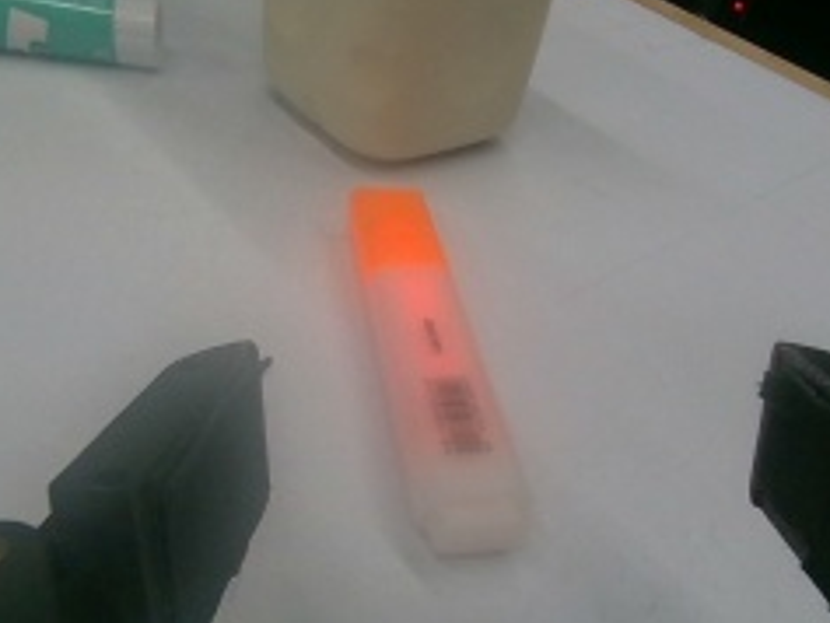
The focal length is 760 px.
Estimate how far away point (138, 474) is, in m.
0.07
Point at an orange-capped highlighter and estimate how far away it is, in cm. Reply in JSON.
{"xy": [464, 477], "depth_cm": 15.7}
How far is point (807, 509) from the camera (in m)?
0.09
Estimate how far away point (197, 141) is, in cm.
25.8
